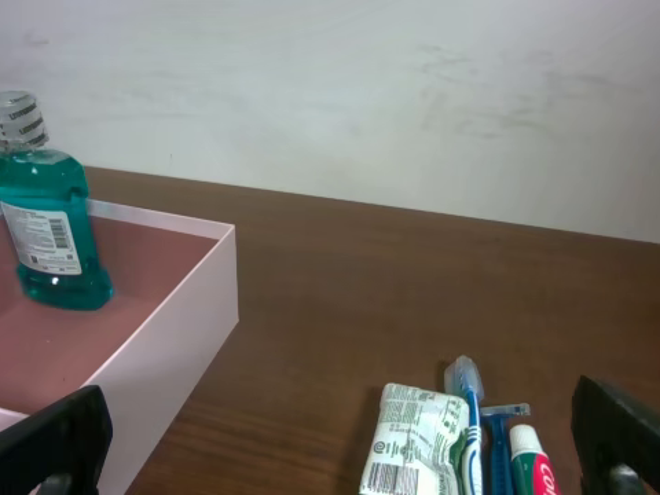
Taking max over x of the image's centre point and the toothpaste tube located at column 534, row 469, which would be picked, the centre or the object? The object
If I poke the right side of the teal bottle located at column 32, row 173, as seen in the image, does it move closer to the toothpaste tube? No
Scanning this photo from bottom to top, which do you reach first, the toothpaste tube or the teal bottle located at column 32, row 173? The toothpaste tube
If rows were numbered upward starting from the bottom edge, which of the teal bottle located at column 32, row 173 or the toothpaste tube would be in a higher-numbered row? The teal bottle
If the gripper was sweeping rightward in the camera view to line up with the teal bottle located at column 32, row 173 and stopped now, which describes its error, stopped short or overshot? Overshot
